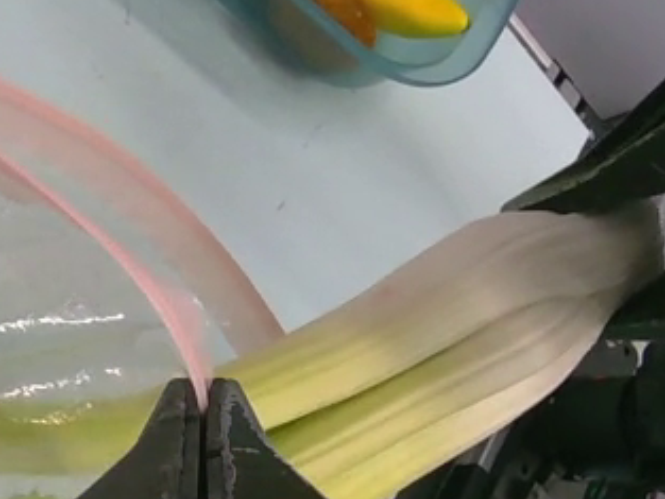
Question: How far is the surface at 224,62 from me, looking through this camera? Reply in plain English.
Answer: From the viewpoint of this photo, the surface at 224,62 is 0.490 metres away.

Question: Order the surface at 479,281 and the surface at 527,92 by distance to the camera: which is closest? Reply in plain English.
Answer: The surface at 479,281 and the surface at 527,92 differ in depth, and the closer of them is the surface at 479,281.

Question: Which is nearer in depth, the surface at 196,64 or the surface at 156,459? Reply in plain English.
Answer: Out of the surface at 196,64 and the surface at 156,459, closest to the camera is the surface at 156,459.

